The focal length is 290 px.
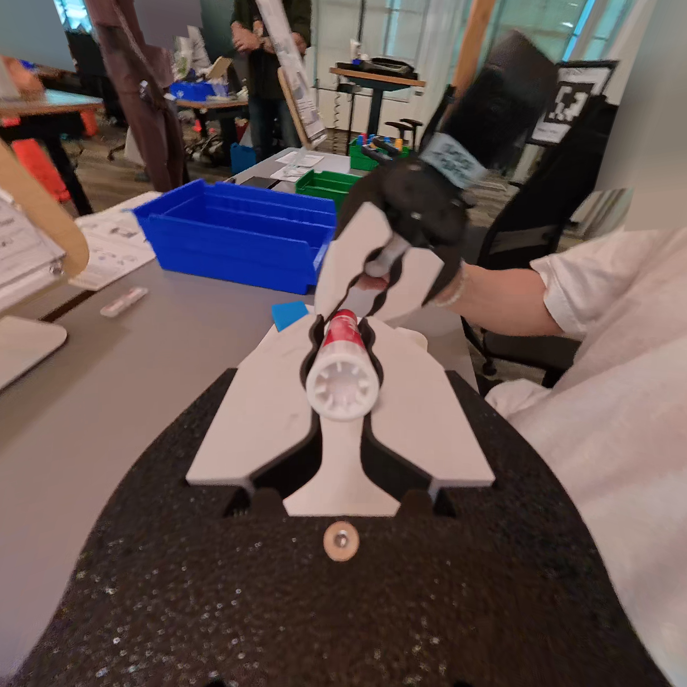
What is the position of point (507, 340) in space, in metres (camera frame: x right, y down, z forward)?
(0.313, -0.006, 0.552)

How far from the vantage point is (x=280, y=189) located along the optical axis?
40.80 inches

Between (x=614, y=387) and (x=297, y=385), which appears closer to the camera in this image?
(x=297, y=385)

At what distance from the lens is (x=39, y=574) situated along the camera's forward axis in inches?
8.16

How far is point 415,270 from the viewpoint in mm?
192

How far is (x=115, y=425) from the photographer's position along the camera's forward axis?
295mm

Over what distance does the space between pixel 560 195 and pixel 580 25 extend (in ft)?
17.046

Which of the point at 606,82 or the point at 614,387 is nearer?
the point at 614,387

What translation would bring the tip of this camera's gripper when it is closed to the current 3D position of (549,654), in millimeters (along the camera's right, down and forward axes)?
(28, 52, -105)

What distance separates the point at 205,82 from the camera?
2.854 m

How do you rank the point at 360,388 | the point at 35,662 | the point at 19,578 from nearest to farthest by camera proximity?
the point at 35,662, the point at 360,388, the point at 19,578

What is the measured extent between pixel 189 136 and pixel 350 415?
607.1 centimetres

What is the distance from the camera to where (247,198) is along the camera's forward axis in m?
0.598

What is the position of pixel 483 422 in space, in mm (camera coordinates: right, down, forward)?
(37, 21, 75)

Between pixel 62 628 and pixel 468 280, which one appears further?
pixel 468 280

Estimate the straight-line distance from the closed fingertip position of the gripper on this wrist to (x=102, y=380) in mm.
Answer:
340

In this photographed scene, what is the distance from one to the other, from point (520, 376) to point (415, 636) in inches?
65.48

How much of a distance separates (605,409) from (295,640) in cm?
34.4

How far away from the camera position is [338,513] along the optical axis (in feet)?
0.841

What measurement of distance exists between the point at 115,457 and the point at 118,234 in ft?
1.712

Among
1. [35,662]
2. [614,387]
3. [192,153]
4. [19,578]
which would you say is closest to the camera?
[35,662]

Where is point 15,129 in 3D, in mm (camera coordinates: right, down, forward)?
(-1563, -1019, 1374)

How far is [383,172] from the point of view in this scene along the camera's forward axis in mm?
201

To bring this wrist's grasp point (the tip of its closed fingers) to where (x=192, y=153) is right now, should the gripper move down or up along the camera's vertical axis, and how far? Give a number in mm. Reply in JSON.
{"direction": "up", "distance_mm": 2452}

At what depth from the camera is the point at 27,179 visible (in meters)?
0.311

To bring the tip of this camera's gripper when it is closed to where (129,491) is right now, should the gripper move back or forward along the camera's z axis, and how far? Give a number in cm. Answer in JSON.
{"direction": "back", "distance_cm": 8.3}

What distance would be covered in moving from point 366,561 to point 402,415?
1.45 inches
